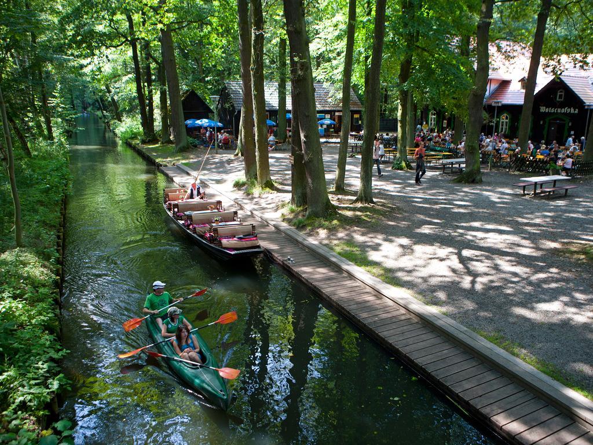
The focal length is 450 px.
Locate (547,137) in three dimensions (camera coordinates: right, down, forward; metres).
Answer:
(19.20, -6.49, 34.22)

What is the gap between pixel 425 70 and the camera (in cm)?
2120

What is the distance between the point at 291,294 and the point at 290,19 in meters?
8.10

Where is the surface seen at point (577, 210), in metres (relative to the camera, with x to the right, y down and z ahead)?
(9.54, -0.40, 15.19)

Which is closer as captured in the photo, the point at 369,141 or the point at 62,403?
the point at 62,403

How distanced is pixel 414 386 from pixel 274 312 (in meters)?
3.88

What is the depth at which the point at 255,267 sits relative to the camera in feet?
43.1

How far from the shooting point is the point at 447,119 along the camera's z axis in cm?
4266

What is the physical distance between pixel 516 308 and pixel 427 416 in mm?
3293

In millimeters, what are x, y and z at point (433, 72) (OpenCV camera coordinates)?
(6460, -7088, 21109)

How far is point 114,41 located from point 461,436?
32320mm

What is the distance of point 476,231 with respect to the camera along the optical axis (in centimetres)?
1335

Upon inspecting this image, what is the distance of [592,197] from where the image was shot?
56.1 ft

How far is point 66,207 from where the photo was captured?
20016 mm

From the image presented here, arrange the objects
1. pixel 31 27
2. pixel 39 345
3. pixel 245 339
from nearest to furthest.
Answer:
pixel 39 345 → pixel 245 339 → pixel 31 27

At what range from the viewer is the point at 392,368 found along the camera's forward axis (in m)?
8.23

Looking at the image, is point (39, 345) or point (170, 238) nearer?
point (39, 345)

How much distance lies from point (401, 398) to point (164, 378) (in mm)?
4232

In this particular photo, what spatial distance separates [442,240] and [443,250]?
28.4 inches

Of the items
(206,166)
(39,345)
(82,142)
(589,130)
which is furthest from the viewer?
(82,142)

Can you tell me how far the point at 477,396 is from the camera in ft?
22.7

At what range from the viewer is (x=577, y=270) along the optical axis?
1030 cm

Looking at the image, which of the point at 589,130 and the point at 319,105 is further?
the point at 319,105
